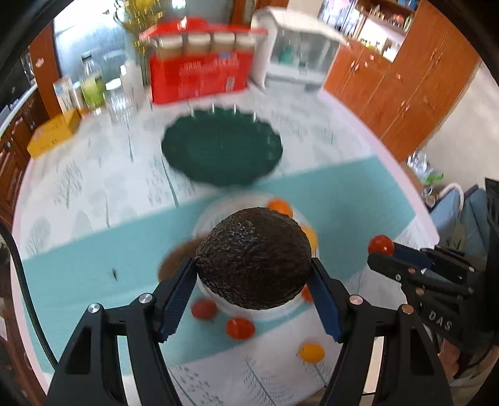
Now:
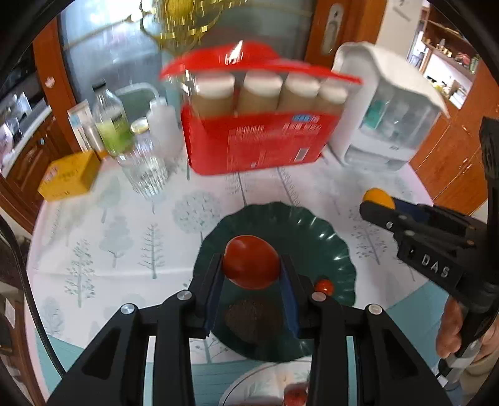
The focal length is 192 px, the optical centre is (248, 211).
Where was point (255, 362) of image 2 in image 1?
[215, 200]
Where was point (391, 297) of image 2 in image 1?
[322, 162]
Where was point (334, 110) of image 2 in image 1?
[247, 50]
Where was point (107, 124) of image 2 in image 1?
[91, 82]
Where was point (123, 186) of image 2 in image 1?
[102, 124]
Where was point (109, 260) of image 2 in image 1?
[95, 164]
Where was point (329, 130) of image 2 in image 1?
[247, 65]
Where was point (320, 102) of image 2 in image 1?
[236, 46]
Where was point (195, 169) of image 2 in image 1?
[156, 101]
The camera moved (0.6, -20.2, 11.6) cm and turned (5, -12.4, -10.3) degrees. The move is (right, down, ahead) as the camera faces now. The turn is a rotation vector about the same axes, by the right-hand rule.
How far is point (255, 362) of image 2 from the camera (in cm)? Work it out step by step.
Match in image 1: (215, 200)
Lens distortion: too large to triangulate
Depth by eye ≈ 20.5 cm
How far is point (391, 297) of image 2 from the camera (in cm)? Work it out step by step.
Match in image 1: (322, 162)
Lens distortion: too large to triangulate
Depth by eye ≈ 25.9 cm
